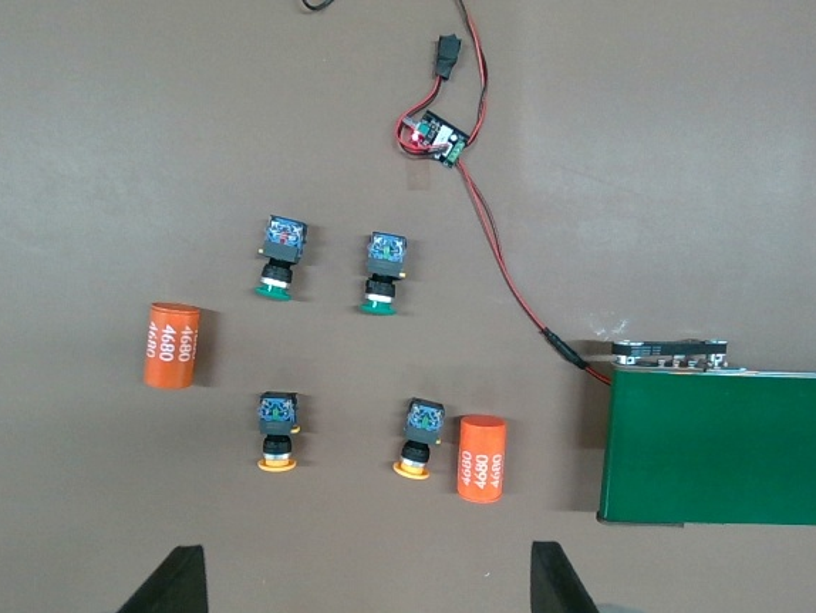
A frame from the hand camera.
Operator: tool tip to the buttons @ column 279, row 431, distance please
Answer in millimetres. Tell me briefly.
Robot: 414 mm away.
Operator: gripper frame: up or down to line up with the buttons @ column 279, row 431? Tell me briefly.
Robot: It's down in the gripper's frame.
